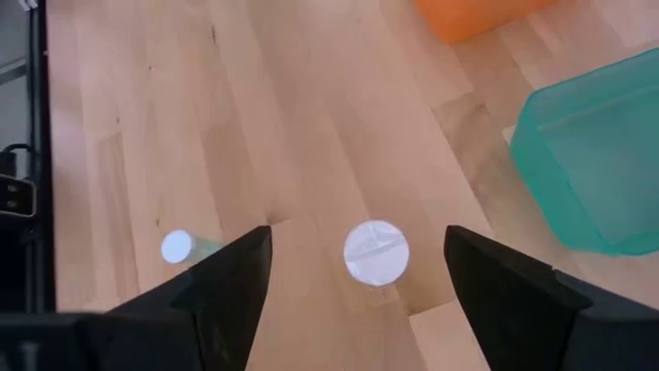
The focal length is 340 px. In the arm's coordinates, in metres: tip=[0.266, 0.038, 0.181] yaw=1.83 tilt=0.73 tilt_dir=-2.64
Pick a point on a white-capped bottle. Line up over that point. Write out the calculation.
White-capped bottle: at (376, 251)
Where the gripper would land: (383, 274)
Gap right in the picture ≈ -0.004 m
Gap up in the picture ≈ 0.016 m
Picture right, in the arm's axes = (cos(yaw), sin(yaw)) = (cos(1.83), sin(1.83)) = (-0.256, 0.967)
Picture up, in the arm's axes = (-sin(yaw), cos(yaw)) = (-0.967, -0.256)
Move = gap right × picture right + gap up × picture up = -0.004 × (-0.256, 0.967) + 0.016 × (-0.967, -0.256) = (-0.014, -0.008) m
New position = tip + move = (0.266, 0.038) + (-0.014, -0.008) = (0.252, 0.030) m
Length of the move = √((-0.014)² + (-0.008)²) = 0.016 m
Already lined up (within 0.02 m)? 0.016 < 0.02, so yes
